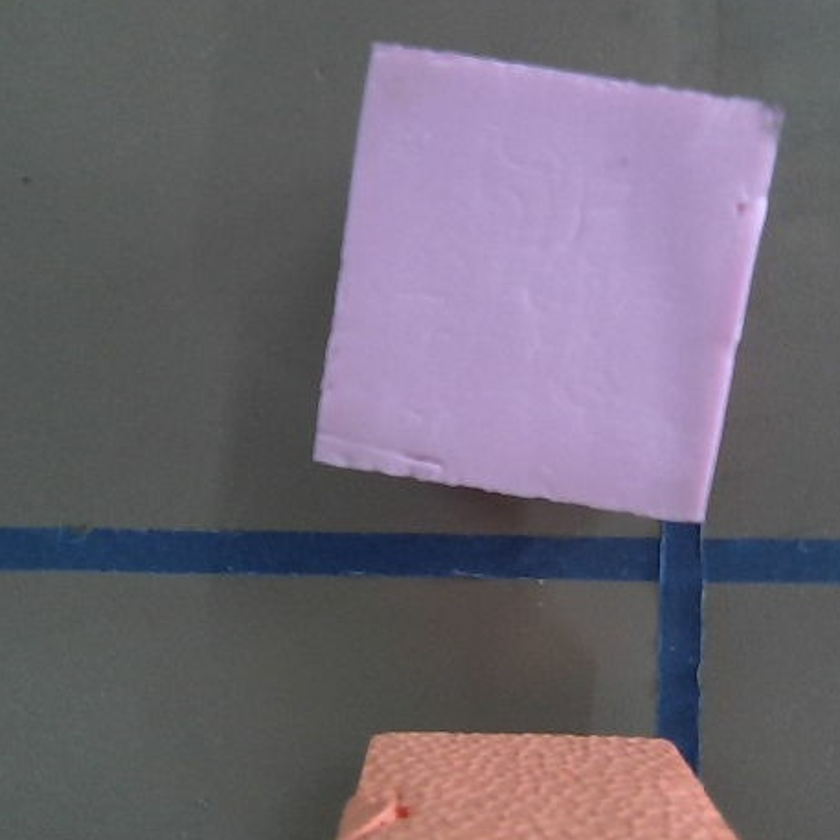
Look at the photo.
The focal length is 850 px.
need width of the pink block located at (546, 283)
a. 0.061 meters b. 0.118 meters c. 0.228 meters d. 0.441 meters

a.

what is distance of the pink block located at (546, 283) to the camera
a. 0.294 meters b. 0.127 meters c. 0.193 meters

b.

